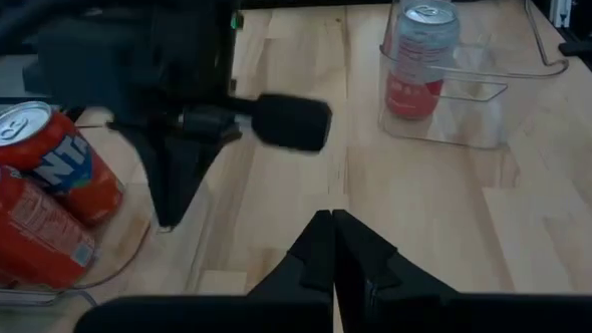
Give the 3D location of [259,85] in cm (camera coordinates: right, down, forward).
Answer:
(-5.5, -12.0, 48.6)

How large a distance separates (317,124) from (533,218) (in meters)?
0.274

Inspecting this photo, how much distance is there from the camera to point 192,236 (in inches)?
13.09

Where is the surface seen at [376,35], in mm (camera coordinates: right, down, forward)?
(137, -222, 550)

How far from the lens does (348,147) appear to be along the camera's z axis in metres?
0.393

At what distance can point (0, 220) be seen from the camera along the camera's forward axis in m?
0.231

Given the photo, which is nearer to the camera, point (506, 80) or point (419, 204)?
point (419, 204)

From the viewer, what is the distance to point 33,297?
0.292m

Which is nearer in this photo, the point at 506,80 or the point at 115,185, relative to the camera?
the point at 115,185

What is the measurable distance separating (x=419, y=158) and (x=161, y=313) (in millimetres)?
373

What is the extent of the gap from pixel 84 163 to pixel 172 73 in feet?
0.703

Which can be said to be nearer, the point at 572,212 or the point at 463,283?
the point at 463,283

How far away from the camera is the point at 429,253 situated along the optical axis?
0.985ft

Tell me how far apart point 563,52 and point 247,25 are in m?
0.512

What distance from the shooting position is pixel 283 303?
3.4 centimetres

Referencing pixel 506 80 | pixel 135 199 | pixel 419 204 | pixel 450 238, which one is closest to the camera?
pixel 450 238

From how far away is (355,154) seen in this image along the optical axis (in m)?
0.385

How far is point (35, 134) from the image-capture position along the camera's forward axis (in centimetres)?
26.4

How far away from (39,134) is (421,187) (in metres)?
0.359

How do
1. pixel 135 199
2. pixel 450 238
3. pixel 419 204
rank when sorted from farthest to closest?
pixel 135 199, pixel 419 204, pixel 450 238

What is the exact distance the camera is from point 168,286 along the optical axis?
0.301 m

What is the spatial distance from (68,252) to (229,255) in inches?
5.51

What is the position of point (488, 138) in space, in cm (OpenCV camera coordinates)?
(22.9, -3.3, 38.3)
